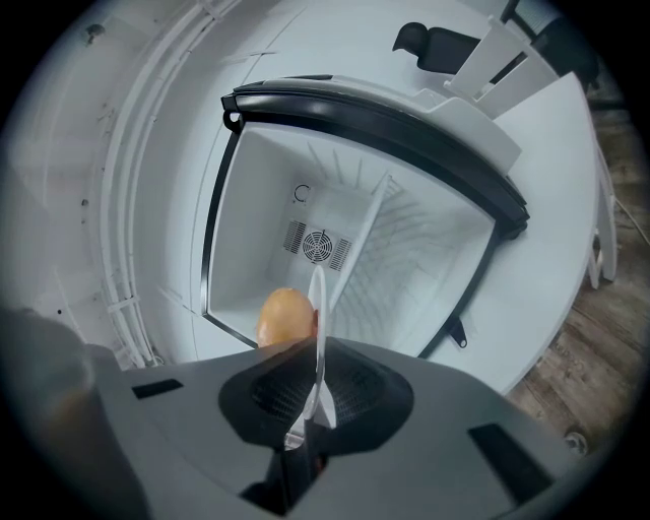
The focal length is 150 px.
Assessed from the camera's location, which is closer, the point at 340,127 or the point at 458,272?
the point at 340,127

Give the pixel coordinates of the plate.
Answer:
(320, 305)

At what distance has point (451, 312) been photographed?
0.195m

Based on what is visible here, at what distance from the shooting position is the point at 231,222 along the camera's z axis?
0.834ft

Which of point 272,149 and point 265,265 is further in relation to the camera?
point 265,265

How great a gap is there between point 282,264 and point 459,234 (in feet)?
1.429

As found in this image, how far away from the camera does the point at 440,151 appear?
12.7 centimetres

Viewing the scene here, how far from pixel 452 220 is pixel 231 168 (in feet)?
1.275

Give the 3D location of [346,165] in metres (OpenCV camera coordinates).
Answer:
(0.040, -0.158, 0.228)

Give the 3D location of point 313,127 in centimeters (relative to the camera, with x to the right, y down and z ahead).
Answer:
(-1.2, -17.6, 16.5)

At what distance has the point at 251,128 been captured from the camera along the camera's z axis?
184 millimetres

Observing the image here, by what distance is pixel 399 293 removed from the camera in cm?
38.0

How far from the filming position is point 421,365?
0.060m

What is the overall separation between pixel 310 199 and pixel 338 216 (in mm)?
90

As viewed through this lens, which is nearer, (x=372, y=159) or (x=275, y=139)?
(x=372, y=159)

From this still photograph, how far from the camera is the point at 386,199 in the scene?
12.59 inches

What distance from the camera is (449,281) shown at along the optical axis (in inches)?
8.52

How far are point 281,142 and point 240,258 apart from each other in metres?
0.251

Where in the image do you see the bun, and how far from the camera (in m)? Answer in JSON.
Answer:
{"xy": [285, 317], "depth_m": 0.137}
